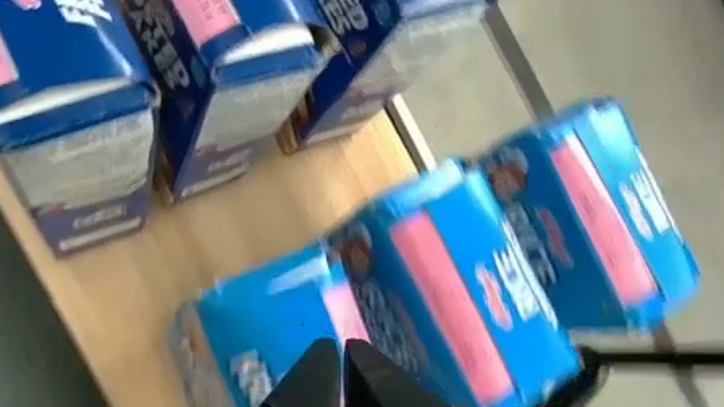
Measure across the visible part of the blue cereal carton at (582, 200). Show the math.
True span: about 7.4 cm
Opposite edges: (544, 121), (644, 328)
Span in the image = sqrt((644 - 544)^2 + (328 - 121)^2) = 230 px
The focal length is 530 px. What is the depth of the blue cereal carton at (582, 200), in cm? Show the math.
Distance = focal length * true span / span in the image = 530 * 7.4 / 230 = 17.1 cm
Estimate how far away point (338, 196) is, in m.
0.274
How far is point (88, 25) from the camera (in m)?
0.119
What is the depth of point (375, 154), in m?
0.285
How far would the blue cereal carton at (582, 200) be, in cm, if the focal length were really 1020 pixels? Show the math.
Distance = focal length * true span / span in the image = 1020 * 7.4 / 230 = 32.8 cm
